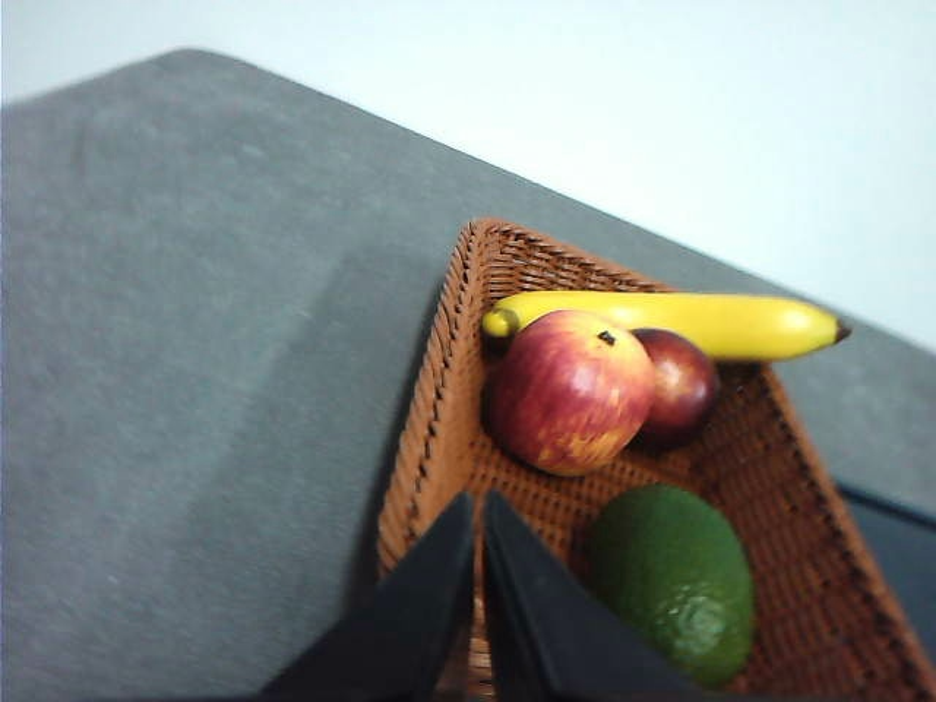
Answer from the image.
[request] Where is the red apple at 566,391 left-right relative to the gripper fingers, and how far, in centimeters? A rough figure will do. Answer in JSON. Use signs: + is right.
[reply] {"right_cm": 4}
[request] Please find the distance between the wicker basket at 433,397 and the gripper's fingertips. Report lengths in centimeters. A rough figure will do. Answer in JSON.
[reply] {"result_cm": 12}
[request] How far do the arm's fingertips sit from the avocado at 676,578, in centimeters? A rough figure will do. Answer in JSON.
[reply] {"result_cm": 13}
